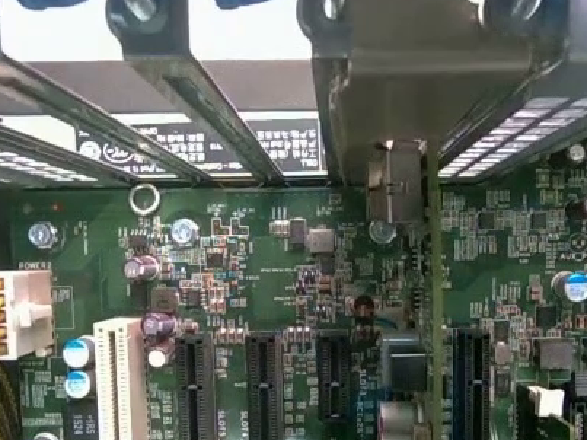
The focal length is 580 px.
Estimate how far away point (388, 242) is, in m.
0.171
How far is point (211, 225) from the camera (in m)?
0.169
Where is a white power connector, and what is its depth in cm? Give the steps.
Pixel: (28, 289)
Opposite edges: (8, 271), (12, 359)
Size in pixels = sqrt((12 - 8)^2 + (359 - 271)^2) = 88 px
Real size ≈ 2.3 cm
Depth = focal length * real size / size in pixels = 580 * 2.3 / 88 = 15.2 cm
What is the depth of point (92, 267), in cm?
16.9
